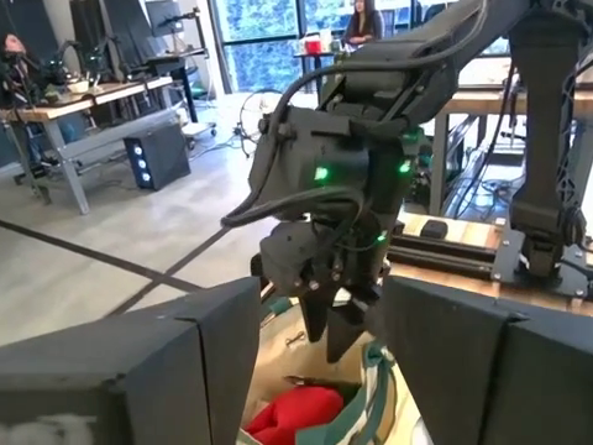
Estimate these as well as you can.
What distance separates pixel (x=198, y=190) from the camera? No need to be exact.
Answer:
Its depth is about 3.4 m.
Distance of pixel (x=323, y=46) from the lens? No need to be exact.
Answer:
Pixel (x=323, y=46) sits about 4.4 m away.
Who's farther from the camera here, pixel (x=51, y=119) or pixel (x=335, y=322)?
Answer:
Pixel (x=51, y=119), I'd say.
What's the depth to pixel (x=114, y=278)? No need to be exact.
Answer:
Pixel (x=114, y=278) sits about 2.3 m away.
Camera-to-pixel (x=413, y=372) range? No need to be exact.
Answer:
0.1 m.
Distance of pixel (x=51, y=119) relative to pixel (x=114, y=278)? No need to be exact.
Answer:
Close to 1.4 m.
